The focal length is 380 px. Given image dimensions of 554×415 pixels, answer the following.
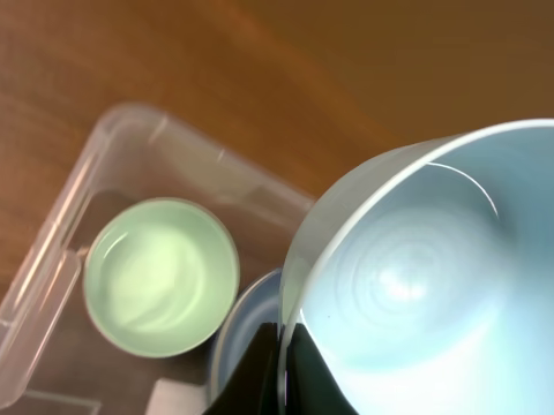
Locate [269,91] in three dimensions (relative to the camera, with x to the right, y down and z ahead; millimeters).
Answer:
(-9, -144, 466)

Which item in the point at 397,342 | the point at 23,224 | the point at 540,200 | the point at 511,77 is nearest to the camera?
the point at 540,200

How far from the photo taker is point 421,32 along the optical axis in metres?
0.43

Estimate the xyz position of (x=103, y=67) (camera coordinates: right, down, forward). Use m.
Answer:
(-0.165, -0.133, 0.358)

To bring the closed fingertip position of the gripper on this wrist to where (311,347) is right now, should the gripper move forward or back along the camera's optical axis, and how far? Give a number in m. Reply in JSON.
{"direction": "back", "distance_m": 0.018}

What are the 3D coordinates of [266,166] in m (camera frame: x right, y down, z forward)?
(-0.013, -0.048, 0.444)

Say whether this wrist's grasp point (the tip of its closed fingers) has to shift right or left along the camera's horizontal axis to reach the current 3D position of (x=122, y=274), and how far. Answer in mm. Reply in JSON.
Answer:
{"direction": "left", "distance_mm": 129}

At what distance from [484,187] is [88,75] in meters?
0.35

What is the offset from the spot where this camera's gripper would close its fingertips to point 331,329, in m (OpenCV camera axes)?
(0.019, 0.012, 0.046)

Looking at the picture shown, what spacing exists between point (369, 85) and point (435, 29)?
11.8 cm

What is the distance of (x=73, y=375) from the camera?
30.0 cm

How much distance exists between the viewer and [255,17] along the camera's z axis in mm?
472

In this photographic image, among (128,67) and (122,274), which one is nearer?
(122,274)

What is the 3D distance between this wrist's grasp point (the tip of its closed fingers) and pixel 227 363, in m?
0.26

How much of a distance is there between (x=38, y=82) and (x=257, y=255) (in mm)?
260

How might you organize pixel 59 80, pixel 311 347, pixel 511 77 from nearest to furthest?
1. pixel 311 347
2. pixel 59 80
3. pixel 511 77

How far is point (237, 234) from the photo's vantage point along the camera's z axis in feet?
1.32

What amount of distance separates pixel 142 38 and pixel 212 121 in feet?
0.35

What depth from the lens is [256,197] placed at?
429 millimetres

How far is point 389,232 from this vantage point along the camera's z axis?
0.456ft

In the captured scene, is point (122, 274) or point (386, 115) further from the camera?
point (386, 115)

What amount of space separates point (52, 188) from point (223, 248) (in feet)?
0.50

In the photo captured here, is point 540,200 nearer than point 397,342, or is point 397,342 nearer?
point 540,200

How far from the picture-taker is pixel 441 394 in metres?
0.14

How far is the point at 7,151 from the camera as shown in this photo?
0.995ft

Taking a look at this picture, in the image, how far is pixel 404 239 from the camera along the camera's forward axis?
141mm

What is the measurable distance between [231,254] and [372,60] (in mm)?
324
